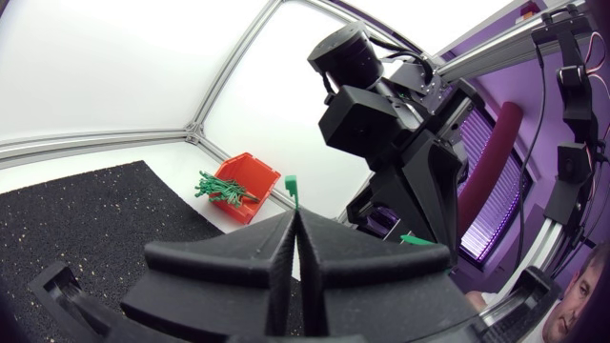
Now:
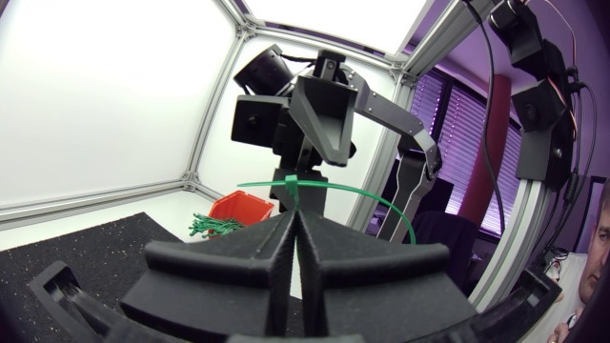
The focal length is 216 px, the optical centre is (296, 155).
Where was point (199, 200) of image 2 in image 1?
[201, 154]
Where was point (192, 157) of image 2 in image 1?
[200, 109]
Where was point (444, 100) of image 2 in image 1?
hidden
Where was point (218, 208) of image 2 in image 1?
[225, 168]
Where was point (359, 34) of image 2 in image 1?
[404, 27]
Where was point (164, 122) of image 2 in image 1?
[181, 67]
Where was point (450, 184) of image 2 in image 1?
hidden
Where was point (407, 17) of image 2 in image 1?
[459, 27]
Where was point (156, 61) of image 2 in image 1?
[189, 0]
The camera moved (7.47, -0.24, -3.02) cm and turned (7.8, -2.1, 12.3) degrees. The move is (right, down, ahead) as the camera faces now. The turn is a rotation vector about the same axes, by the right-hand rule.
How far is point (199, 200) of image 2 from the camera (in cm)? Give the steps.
Same point in image 1: (201, 154)
Lens distortion: too large to triangulate
Estimated depth ≈ 81.0 cm
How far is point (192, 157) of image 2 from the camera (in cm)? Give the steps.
Same point in image 1: (200, 109)
Lens distortion: too large to triangulate
Estimated depth ≈ 86.9 cm
